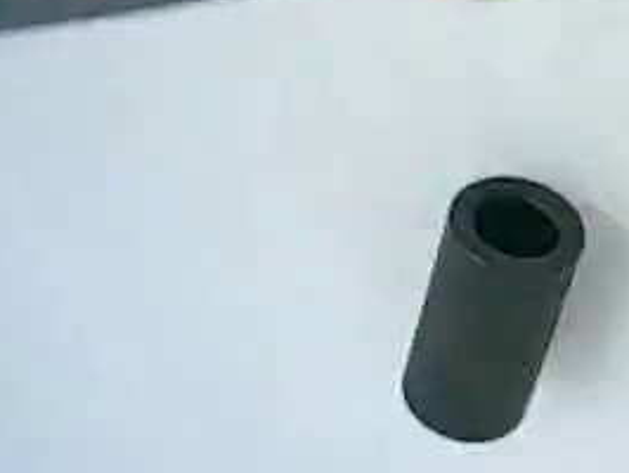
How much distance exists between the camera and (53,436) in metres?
0.222

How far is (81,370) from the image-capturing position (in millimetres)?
229

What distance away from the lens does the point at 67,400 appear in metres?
0.226

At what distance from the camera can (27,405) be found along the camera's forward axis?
0.731 ft
